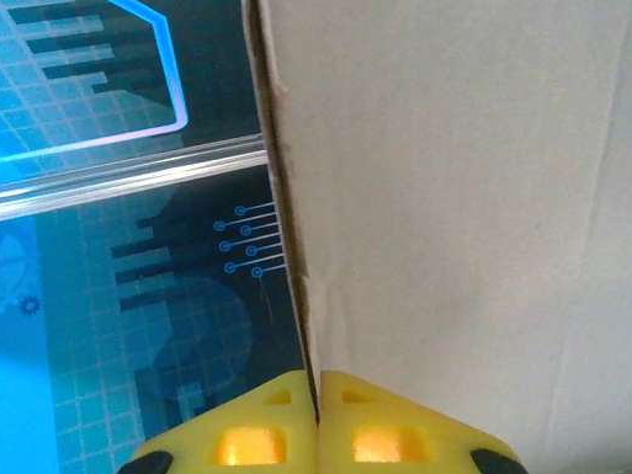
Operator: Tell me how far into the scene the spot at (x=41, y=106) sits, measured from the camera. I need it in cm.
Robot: around 61.8 cm
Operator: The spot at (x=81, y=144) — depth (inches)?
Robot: around 27.9 in
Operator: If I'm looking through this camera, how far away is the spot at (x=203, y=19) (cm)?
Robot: around 56.6 cm
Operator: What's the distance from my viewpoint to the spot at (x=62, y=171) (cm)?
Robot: around 75.1 cm
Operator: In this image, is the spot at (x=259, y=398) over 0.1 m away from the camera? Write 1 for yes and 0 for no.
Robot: 0
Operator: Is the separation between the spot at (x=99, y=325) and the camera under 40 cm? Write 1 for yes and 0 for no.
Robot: 0
